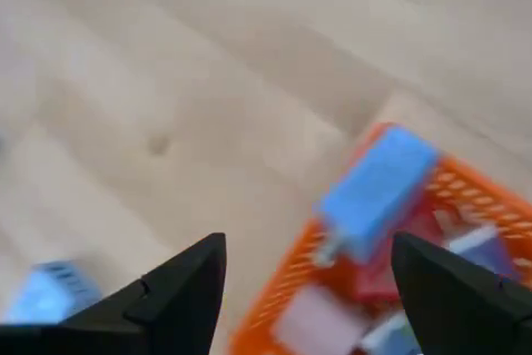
Work out how far the gripper fingertips are from the orange-red tray at (x=526, y=229). Use inches. Leave out the unit. 5
Along the line the hand is pointing, how far ahead of the fingertips does the blue block at (x=377, y=189) lie in inches? Leave out the unit. 2
Does the ray from the fingers go within 0.6 inches of the blue block at (x=377, y=189)? Reply YES or NO. NO
